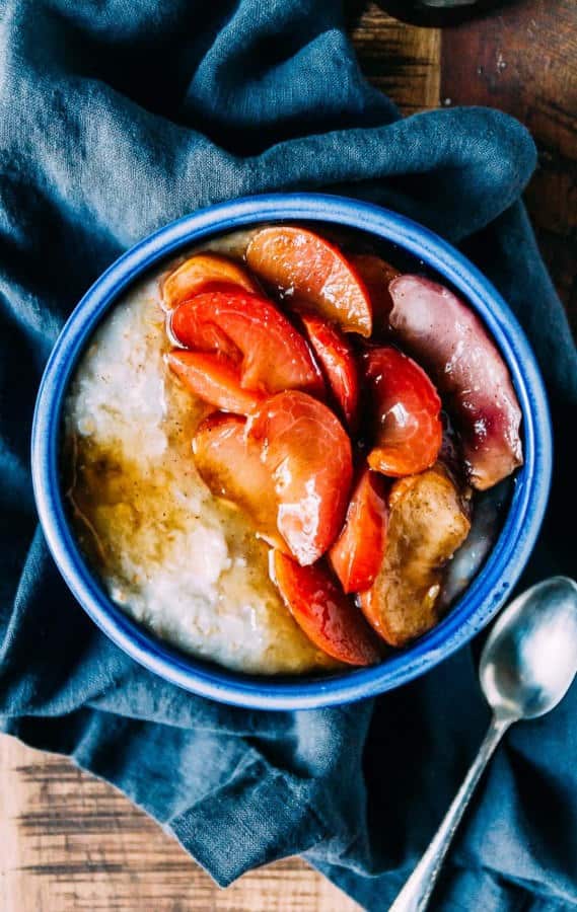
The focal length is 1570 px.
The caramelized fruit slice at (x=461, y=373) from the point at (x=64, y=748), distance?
About 180 mm
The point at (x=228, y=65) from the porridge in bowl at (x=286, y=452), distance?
About 130 mm
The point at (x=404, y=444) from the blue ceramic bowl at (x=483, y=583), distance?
About 50 mm
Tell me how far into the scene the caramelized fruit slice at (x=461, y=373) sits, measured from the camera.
About 442 mm
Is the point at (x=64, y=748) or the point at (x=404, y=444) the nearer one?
The point at (x=404, y=444)
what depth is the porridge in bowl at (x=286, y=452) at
About 418 mm
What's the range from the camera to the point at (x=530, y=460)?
About 443 mm
